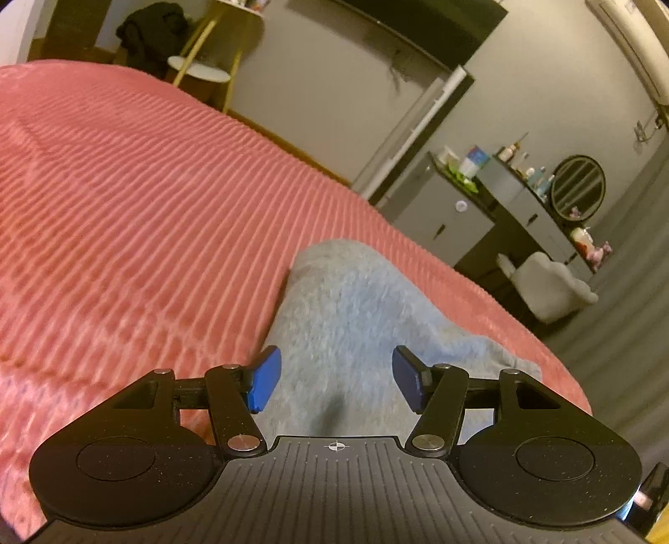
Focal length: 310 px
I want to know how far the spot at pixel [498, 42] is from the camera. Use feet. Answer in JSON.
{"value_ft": 3.7}
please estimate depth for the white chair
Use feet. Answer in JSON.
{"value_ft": 4.0}
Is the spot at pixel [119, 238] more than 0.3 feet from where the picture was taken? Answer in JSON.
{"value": true}
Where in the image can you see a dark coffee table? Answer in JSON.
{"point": null}
